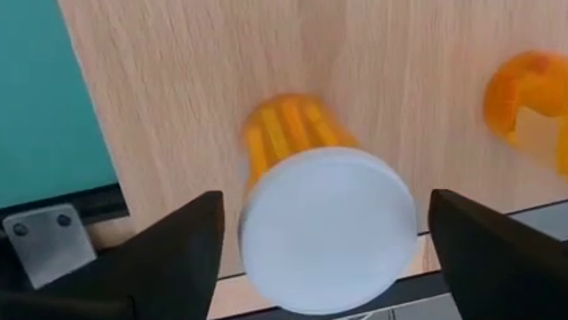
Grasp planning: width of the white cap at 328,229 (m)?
around 0.042 m
